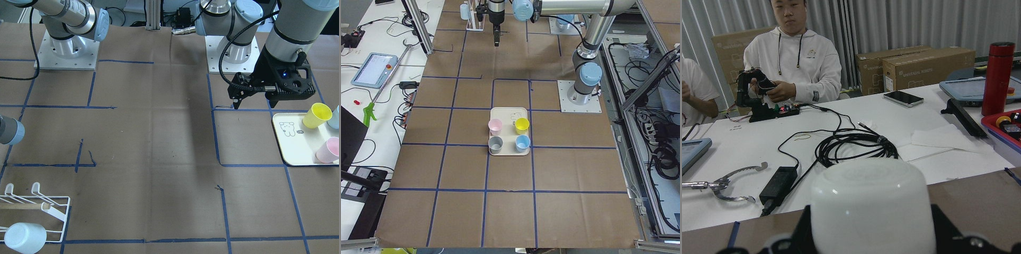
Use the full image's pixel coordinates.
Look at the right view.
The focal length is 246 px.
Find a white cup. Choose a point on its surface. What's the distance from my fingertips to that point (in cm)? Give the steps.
Where the fingertips would meet: at (870, 215), depth ≈ 16.0 cm
White cup: at (872, 212), depth ≈ 10.3 cm
Forward = object depth - fingertip depth = 10.3 - 16.0 = -5.7 cm
Right of the fingertips ≈ -0.3 cm
Down from the fingertips ≈ -2.2 cm
Total distance = sqrt(forward^2 + right^2 + down^2) = sqrt((-5.7)^2 + (-0.3)^2 + (-2.2)^2) = 6.1 cm
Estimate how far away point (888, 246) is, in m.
0.103
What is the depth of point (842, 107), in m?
0.998
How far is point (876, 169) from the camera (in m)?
0.129
